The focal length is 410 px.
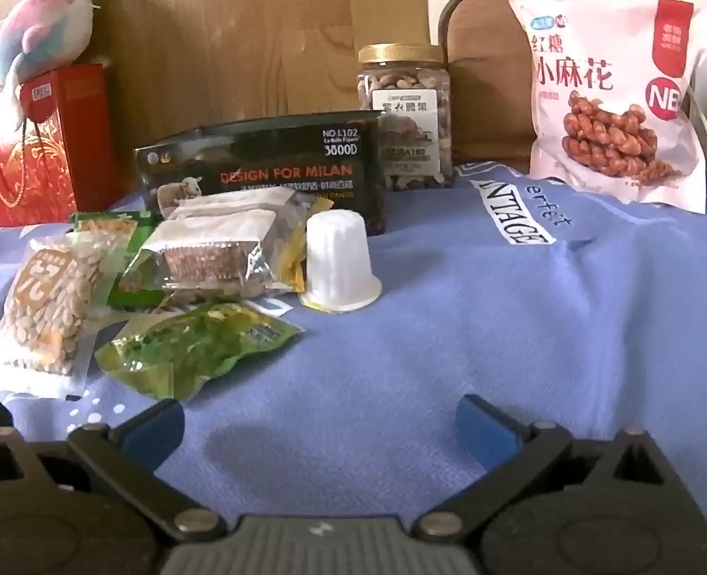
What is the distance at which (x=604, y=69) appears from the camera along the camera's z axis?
304mm

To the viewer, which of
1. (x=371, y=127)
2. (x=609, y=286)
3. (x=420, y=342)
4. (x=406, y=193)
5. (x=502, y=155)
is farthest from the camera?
(x=502, y=155)

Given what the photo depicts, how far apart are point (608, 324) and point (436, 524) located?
0.568 feet

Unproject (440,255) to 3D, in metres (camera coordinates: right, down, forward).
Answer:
(0.054, -0.020, 0.250)

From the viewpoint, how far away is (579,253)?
238 mm

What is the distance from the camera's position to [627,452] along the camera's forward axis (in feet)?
0.228

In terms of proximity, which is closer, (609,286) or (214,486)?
(214,486)

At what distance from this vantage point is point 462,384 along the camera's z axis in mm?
162

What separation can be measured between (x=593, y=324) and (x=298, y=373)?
14.7 cm

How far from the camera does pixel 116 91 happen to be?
1.481ft

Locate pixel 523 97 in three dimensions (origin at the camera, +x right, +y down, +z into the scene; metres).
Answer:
(0.201, -0.221, 0.417)

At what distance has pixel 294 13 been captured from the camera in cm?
40.4

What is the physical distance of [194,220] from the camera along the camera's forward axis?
0.222m

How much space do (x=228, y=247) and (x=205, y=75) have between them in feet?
1.211

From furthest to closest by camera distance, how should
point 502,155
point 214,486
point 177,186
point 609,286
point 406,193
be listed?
point 502,155 → point 406,193 → point 177,186 → point 609,286 → point 214,486

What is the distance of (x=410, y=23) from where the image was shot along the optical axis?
40.8 centimetres

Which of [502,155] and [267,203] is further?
[502,155]

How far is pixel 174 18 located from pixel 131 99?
12.7cm

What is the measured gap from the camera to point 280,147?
0.278 metres

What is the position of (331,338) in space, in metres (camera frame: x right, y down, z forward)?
(-0.010, 0.024, 0.194)

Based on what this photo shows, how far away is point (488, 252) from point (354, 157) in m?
0.110

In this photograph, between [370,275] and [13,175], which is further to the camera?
[13,175]

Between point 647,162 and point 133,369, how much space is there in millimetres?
449
